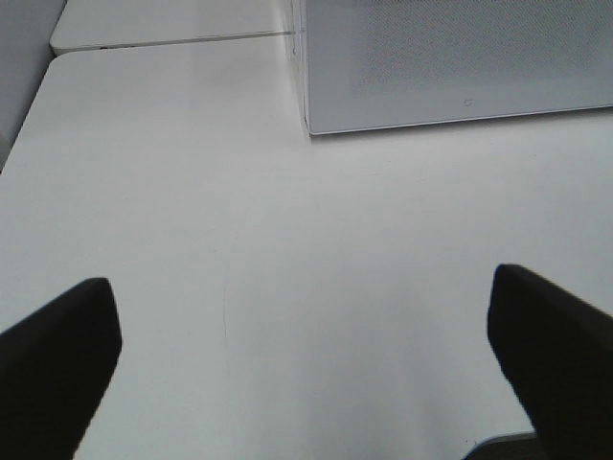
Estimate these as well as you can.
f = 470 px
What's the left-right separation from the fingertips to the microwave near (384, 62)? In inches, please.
That's 3.2 in right.

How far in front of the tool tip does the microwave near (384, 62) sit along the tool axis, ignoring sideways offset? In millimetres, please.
373 mm or so.

